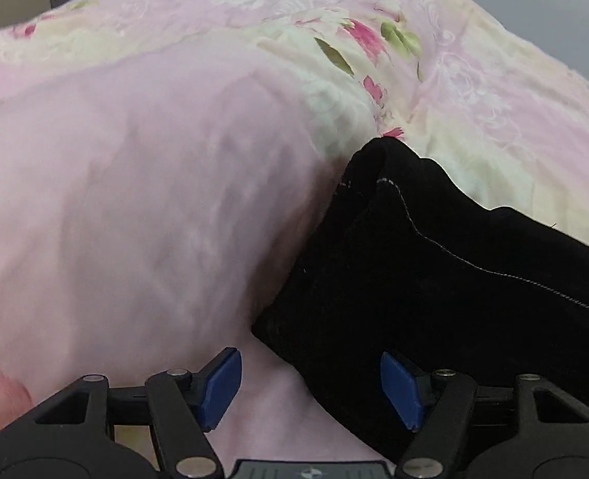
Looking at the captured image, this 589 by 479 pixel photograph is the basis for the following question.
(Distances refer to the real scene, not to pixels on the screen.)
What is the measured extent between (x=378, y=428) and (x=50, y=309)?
15.0 cm

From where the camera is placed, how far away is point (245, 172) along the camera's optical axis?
0.589ft

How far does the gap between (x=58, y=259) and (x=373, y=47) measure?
1.014 feet

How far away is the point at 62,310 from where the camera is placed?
11.5 cm

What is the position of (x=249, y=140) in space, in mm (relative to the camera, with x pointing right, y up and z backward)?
(-22, 48, -184)

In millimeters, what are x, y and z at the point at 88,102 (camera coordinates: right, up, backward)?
(-95, 64, -152)

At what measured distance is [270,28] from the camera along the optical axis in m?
0.284

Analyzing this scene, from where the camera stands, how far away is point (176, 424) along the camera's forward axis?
0.073 m

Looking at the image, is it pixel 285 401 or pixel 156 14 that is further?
pixel 156 14

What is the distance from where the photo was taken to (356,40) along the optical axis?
0.301 m

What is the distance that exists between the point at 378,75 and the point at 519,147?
0.528 feet

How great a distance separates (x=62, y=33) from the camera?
0.425 m

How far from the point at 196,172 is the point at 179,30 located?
387 mm

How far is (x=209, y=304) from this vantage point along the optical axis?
0.164 metres

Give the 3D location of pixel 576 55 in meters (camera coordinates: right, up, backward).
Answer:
(1.095, 0.755, -1.094)

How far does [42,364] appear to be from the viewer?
0.346 ft

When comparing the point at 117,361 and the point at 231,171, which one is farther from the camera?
the point at 231,171

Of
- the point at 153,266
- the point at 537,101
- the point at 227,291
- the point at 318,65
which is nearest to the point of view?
the point at 153,266

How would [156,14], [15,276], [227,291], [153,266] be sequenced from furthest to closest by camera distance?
1. [156,14]
2. [227,291]
3. [153,266]
4. [15,276]

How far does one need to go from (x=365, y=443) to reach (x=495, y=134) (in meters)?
0.320

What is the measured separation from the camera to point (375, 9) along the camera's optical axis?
400 millimetres

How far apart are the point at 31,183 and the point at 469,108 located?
1.323 ft

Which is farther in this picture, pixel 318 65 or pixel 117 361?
pixel 318 65
